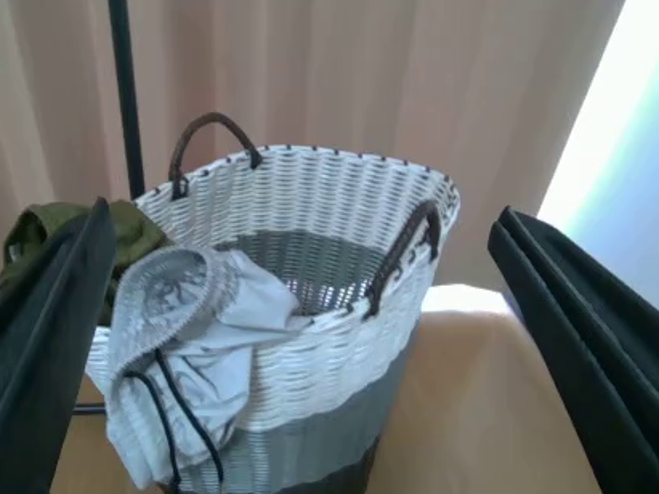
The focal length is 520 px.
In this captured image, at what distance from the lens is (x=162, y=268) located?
39.9 cm

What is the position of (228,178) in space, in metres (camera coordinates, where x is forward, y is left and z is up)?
(0.681, 0.135, 0.090)

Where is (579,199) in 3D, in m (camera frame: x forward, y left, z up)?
(0.999, -0.448, 0.086)

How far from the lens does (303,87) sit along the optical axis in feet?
3.141

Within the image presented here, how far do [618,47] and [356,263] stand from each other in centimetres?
55.8

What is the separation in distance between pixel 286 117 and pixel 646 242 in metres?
0.637

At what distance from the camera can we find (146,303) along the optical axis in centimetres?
39.4

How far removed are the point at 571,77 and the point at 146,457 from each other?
0.896m

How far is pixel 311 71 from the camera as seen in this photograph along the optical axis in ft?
3.105

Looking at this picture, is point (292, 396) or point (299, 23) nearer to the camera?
point (292, 396)

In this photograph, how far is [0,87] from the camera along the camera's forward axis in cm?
77.9

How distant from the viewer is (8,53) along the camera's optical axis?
0.752 m

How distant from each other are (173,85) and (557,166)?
71.8 cm

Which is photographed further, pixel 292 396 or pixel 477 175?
pixel 477 175

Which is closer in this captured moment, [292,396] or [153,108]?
[292,396]

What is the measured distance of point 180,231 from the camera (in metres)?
0.646

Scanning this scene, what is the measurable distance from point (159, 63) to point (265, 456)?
25.49 inches

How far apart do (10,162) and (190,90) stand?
0.344 meters

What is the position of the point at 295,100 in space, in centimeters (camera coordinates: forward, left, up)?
(96.7, 6.5, 27.2)

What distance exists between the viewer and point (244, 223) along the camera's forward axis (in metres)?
0.750

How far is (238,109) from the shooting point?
0.938m
